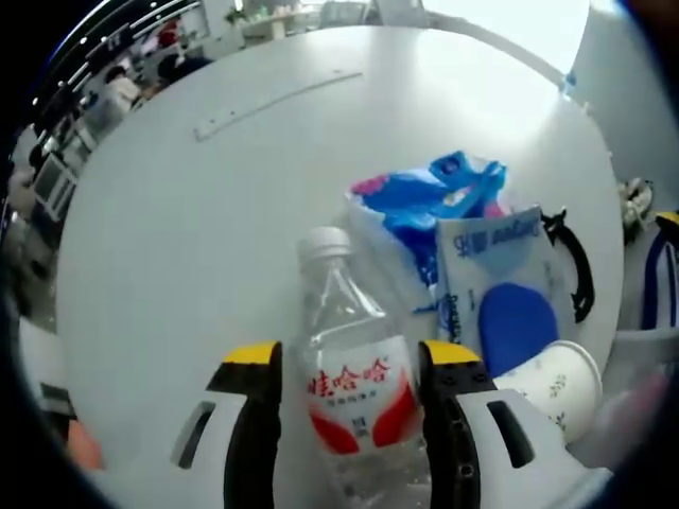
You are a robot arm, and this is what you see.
depth from camera, the matt white plastic cap at pixel (326, 241) vs the bottle: farther
The way the matt white plastic cap at pixel (326, 241) must go, vertically in the frame, to land at the bottle is down.
